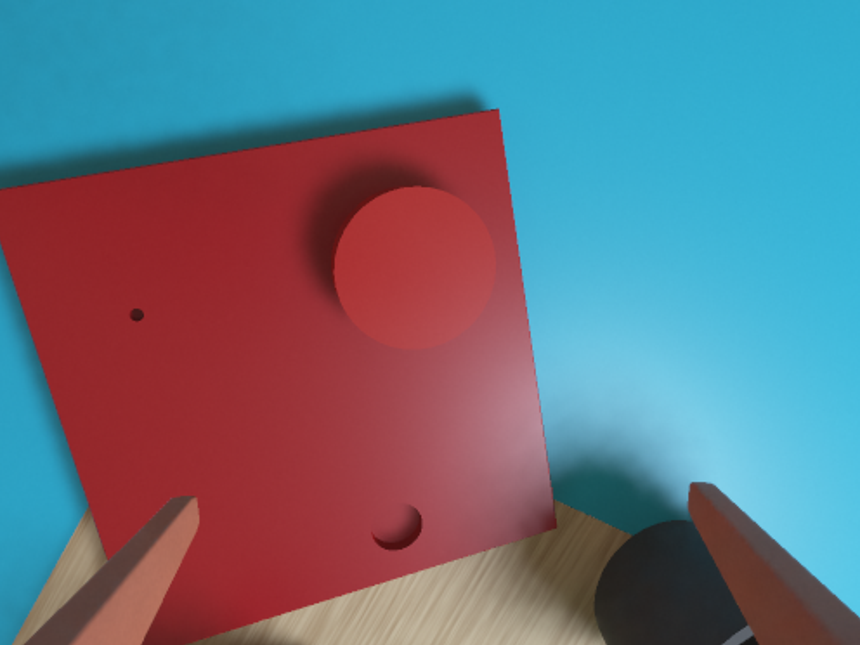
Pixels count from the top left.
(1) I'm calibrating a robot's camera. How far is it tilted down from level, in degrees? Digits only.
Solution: 71
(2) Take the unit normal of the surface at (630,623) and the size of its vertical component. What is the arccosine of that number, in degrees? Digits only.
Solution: 82
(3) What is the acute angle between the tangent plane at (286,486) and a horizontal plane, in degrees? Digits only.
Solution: 0
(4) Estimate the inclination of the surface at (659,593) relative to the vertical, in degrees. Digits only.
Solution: 8
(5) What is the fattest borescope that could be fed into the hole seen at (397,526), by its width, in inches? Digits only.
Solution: 0.7
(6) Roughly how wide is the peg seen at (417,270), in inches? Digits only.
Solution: 2.0
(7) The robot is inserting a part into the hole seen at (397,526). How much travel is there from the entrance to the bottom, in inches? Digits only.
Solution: 0.2
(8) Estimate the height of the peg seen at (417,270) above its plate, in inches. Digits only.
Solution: 0.5
